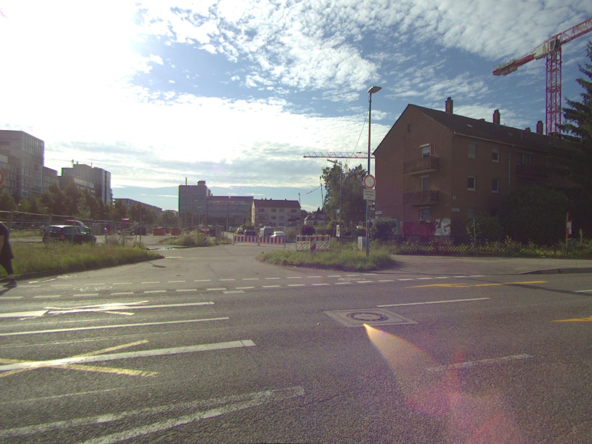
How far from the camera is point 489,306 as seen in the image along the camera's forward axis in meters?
7.22

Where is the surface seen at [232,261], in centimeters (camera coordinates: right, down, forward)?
(-302, 178, 1717)

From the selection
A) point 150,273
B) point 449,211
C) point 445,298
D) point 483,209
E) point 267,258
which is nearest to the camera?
point 445,298

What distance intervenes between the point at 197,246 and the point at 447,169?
2195cm

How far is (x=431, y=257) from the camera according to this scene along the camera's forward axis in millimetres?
17976

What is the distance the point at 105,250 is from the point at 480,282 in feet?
46.8

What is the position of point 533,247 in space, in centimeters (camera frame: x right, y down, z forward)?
(1544, 161, 2460)

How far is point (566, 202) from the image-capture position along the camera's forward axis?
3002 centimetres

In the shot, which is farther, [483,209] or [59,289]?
[483,209]

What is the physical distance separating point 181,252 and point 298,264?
33.7ft

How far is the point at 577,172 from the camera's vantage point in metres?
32.0

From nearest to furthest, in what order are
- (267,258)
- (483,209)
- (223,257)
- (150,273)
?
(150,273) → (267,258) → (223,257) → (483,209)

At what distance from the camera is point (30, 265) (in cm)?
1098

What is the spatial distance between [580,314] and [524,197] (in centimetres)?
2769

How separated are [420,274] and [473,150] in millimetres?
25650

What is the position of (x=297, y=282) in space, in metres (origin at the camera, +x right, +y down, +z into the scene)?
(0.02, 1.62, 10.17)

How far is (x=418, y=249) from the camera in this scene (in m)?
22.9

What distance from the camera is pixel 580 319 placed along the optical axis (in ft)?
21.0

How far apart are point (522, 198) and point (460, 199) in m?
4.49

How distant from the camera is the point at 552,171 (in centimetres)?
3360

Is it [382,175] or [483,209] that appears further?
[382,175]

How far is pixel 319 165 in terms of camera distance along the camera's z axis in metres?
62.4

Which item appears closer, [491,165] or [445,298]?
[445,298]
